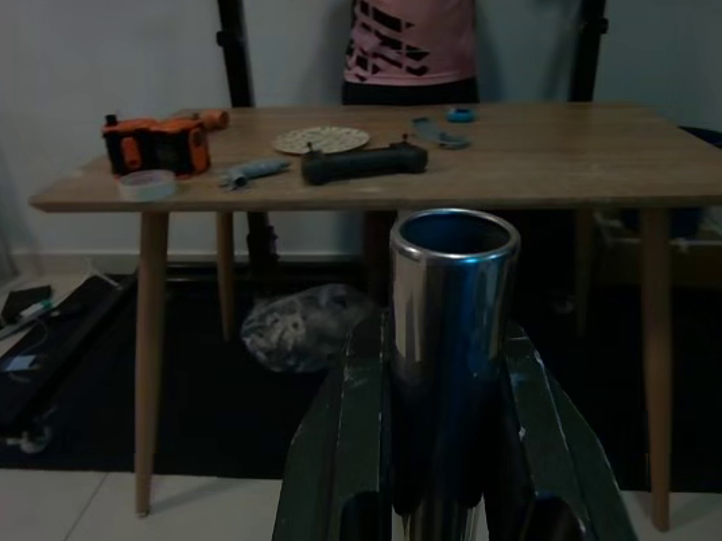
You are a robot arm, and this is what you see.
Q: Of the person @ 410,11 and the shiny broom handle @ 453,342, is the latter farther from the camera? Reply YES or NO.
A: NO
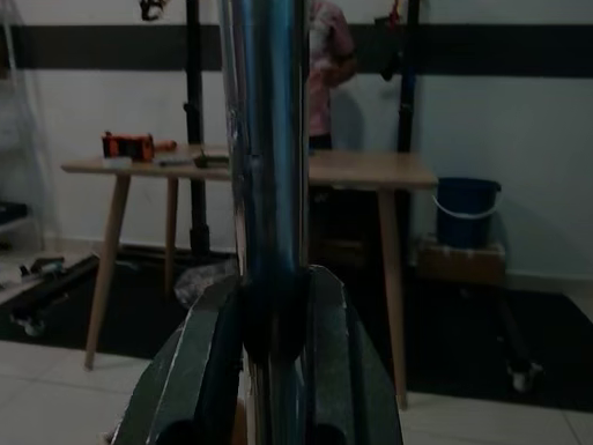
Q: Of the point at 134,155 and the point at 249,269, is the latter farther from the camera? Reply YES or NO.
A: NO
